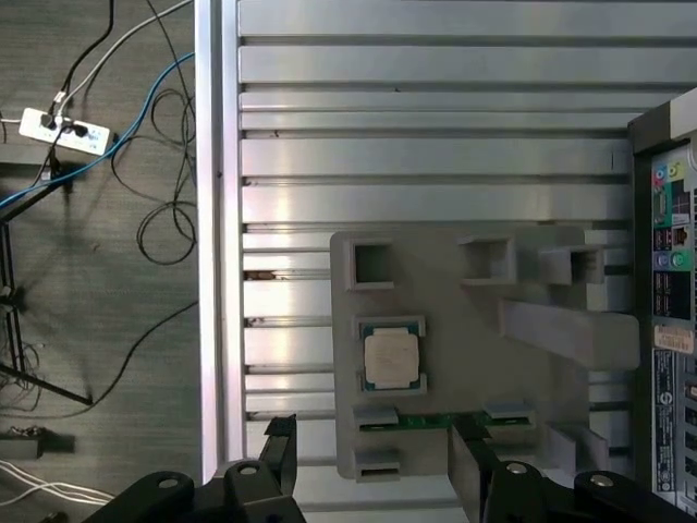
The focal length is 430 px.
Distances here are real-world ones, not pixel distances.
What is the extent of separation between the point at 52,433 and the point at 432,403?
49.74 inches

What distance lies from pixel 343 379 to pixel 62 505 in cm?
129.1

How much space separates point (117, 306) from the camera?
3.887 feet

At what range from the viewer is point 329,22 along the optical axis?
0.36 metres

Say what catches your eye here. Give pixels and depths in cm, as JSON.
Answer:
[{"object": "grey plastic tray", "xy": [479, 354], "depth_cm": 36.3}, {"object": "cpu", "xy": [390, 357], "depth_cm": 34.5}, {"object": "green memory stick", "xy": [436, 421], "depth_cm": 35.2}]

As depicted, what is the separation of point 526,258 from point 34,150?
4.162ft

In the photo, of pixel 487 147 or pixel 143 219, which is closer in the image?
pixel 487 147

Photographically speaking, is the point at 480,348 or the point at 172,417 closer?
the point at 480,348

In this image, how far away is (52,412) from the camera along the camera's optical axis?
46.56 inches

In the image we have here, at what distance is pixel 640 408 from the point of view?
35.8 centimetres

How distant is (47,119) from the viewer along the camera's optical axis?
44.84 inches

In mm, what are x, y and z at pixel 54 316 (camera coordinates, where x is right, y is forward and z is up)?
(-811, 1179, -137)

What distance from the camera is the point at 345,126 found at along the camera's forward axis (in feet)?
1.20

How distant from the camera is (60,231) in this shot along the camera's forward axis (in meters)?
1.18

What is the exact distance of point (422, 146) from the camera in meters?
0.37

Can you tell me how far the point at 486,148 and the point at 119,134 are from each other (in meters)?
1.14

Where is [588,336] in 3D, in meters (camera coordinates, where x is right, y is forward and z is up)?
(0.128, 0.228, -0.037)
